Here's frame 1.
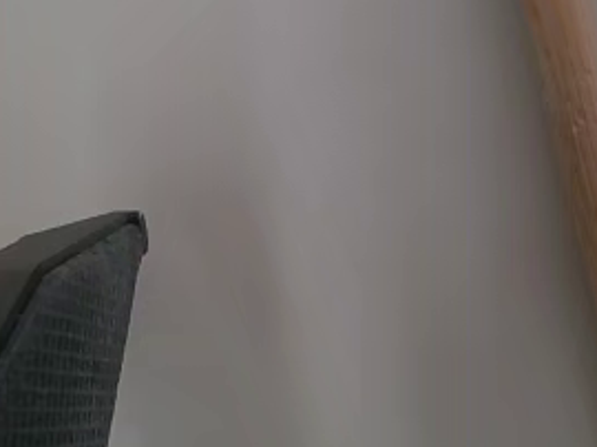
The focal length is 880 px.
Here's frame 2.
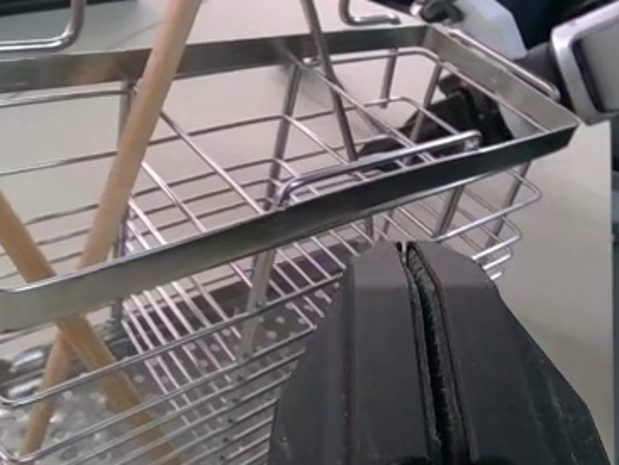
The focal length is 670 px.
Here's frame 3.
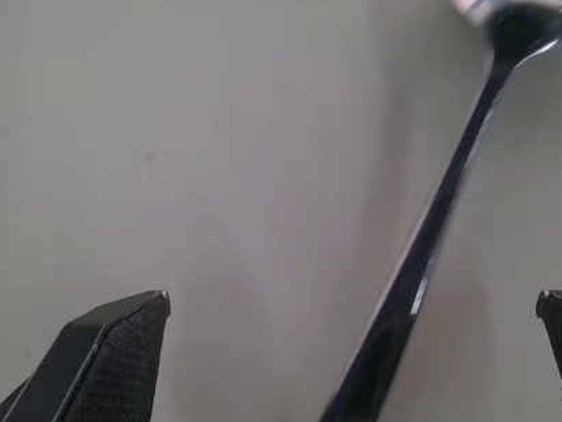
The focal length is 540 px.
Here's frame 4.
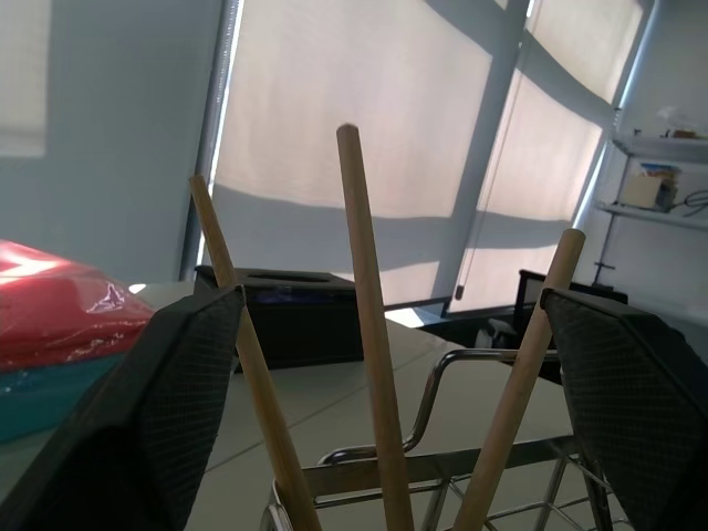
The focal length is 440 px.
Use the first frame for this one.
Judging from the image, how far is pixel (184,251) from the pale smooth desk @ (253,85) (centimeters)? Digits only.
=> 2.3
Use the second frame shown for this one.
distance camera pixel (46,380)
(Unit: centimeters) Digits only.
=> 20.3
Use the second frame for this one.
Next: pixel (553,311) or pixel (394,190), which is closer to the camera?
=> pixel (394,190)
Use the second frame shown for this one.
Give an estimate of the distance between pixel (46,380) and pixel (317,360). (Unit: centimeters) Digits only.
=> 15.4
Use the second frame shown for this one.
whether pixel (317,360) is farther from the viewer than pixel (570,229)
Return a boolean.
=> false
